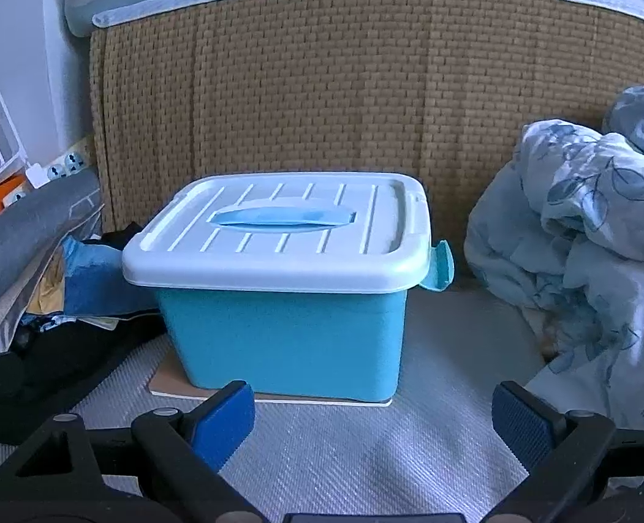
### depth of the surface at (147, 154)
About 67 cm from the camera.

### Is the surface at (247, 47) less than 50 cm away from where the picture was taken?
No.

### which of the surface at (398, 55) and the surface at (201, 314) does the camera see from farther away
That's the surface at (398, 55).

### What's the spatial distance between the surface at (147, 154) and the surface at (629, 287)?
About 66 cm, straight-line.

